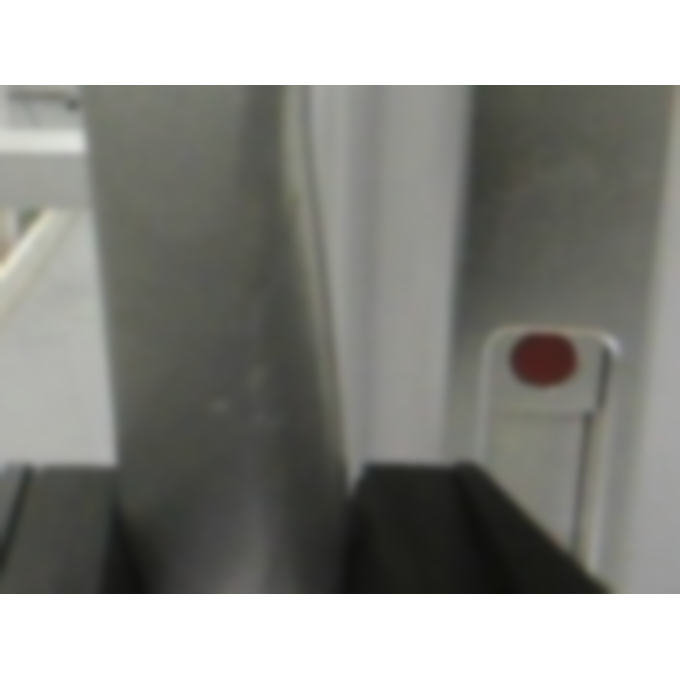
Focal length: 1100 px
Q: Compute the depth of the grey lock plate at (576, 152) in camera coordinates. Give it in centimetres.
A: 20.4 centimetres
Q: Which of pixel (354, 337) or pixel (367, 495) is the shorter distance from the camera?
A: pixel (367, 495)
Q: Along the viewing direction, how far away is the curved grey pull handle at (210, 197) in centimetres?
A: 8.7 centimetres
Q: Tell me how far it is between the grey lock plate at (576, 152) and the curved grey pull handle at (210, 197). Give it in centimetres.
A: 13.0 centimetres
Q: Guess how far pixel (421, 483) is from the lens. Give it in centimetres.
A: 10.4 centimetres
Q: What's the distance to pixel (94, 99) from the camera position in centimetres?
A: 8.4 centimetres
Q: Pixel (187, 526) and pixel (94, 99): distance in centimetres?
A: 3.9 centimetres
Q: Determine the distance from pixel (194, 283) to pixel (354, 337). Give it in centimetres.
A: 14.3 centimetres
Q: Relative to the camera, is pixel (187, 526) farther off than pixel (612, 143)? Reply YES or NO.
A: NO
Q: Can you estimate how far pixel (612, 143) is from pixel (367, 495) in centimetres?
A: 12.2 centimetres
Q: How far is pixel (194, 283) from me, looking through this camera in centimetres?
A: 9.1 centimetres
